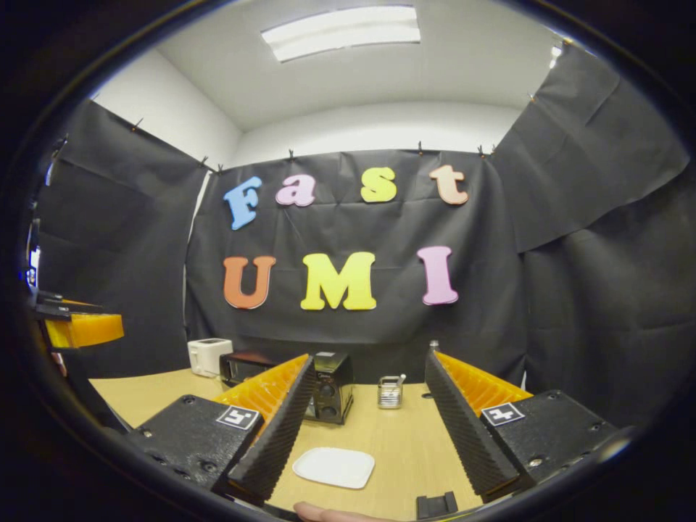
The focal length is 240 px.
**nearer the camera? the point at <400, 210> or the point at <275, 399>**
point at <275, 399>

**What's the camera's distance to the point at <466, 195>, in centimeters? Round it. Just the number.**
116

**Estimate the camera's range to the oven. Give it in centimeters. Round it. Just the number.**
47

